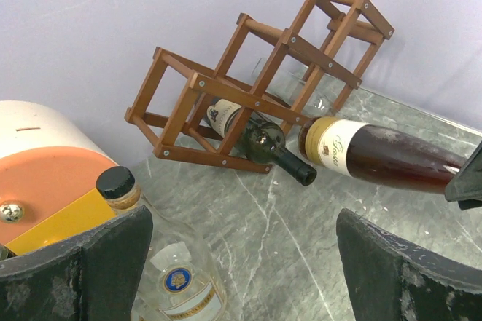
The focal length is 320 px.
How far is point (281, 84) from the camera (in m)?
0.672
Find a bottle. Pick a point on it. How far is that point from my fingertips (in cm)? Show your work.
Where the fingertips would meet: pixel (242, 213), depth ≈ 14.9 cm
Bottle: pixel (369, 152), depth ≈ 37.8 cm
Forward = object depth − fingertip depth = 37.8 − 14.9 = 22.9 cm
Right of the fingertips ≈ 14.2 cm
Down from the fingertips ≈ -4.7 cm
Total distance = √(forward² + right² + down²) = √(22.9² + 14.2² + (-4.7)²) = 27.4 cm
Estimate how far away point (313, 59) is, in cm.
49.5
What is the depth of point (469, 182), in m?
0.289
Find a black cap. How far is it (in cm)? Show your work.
Position in the image: (116, 181)
Opposite edges: (100, 192), (130, 172)
Apparent span = √((130 − 100)² + (192 − 172)²) = 36 px
True span ≈ 2.8 cm
Depth = focal length × true span ÷ apparent span = 320 × 2.8 ÷ 36 = 24.9 cm
